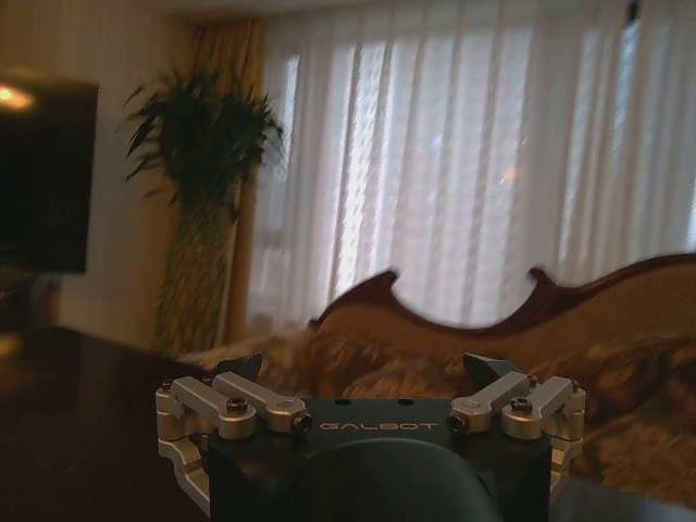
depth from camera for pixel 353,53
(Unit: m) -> approximately 2.47 m
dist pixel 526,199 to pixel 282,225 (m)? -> approximately 1.42 m
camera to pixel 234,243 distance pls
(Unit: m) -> approximately 2.67 m
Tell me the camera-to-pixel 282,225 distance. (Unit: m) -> approximately 2.68 m
